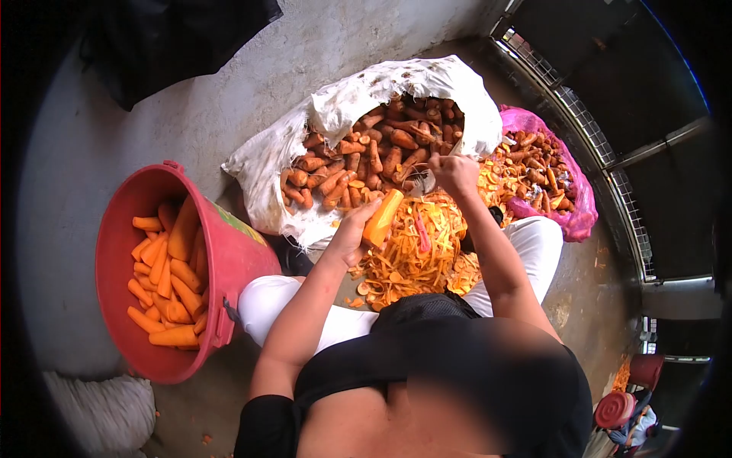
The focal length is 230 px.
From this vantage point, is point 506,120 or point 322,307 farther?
point 506,120

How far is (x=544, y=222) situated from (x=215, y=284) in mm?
666

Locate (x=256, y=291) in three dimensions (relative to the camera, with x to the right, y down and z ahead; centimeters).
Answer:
(-21.4, 9.3, 37.6)

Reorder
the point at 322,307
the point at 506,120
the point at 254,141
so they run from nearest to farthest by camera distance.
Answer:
the point at 322,307
the point at 254,141
the point at 506,120

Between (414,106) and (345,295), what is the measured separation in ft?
2.548

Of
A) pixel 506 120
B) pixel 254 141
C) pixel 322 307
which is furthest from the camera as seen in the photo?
pixel 506 120

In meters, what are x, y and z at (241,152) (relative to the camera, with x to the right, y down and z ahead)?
(-0.470, -0.310, 0.682)

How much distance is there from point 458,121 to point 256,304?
891 millimetres

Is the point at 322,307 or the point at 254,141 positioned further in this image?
the point at 254,141

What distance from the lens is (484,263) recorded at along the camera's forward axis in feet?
1.258

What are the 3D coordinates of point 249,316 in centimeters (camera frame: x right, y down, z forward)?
(-21.9, 13.5, 35.2)

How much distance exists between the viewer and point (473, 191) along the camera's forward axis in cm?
41.6

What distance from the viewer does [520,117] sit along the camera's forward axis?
0.873 meters

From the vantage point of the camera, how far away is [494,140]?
0.792 metres

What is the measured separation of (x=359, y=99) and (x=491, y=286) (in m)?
0.703

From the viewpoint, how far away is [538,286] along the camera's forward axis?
1.374 ft

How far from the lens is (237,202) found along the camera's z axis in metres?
0.815

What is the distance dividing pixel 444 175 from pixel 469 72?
704 millimetres

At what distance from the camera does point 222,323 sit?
0.293 m

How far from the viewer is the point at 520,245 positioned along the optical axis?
1.487 feet

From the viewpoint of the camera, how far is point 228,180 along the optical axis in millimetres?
783

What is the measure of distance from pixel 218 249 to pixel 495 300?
479 millimetres
